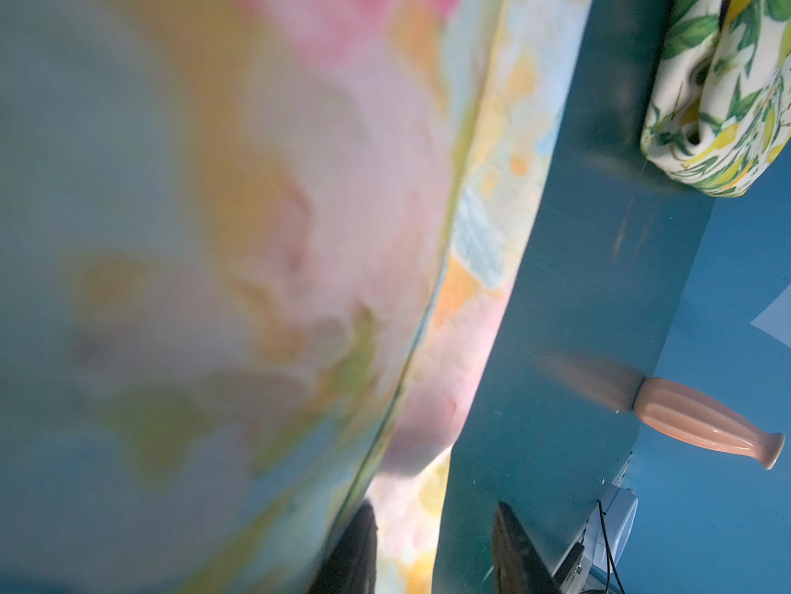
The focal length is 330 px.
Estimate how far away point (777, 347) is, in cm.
42.0
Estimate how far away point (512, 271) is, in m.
0.110
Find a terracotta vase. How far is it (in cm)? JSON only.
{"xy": [672, 407], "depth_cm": 38.0}
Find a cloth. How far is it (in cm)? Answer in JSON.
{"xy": [744, 65], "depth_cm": 12.9}
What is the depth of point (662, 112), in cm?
14.4
